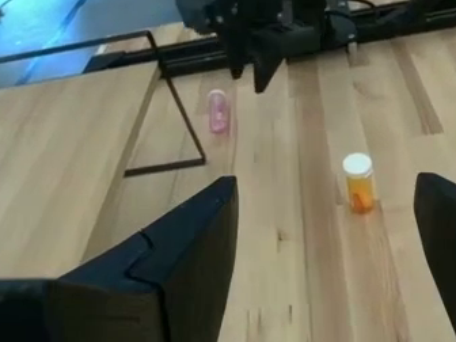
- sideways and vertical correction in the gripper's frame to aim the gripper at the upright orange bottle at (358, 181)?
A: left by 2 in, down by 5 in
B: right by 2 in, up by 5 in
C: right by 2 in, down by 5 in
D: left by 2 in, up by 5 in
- C
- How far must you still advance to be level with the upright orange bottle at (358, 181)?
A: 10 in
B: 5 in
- A
